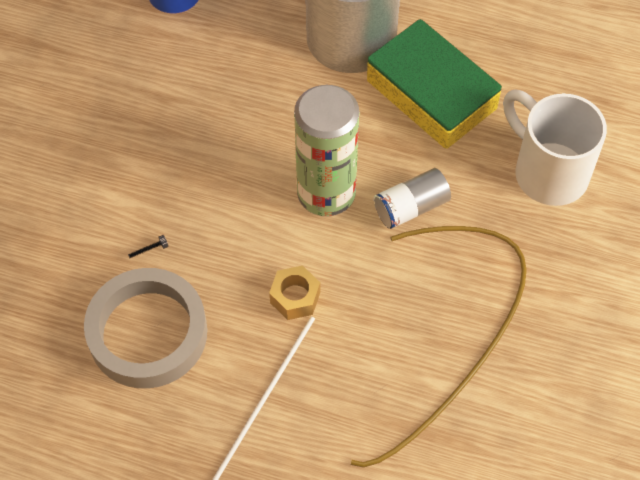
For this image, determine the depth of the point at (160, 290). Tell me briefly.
Depth: 1.068 meters.
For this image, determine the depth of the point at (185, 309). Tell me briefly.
Depth: 1.067 meters.
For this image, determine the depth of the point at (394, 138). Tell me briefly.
Depth: 1.152 meters.
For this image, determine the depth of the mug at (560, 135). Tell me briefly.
Depth: 1.131 meters.
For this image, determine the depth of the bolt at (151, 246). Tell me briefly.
Depth: 1.089 meters.
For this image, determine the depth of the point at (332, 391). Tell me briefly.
Depth: 1.032 meters.
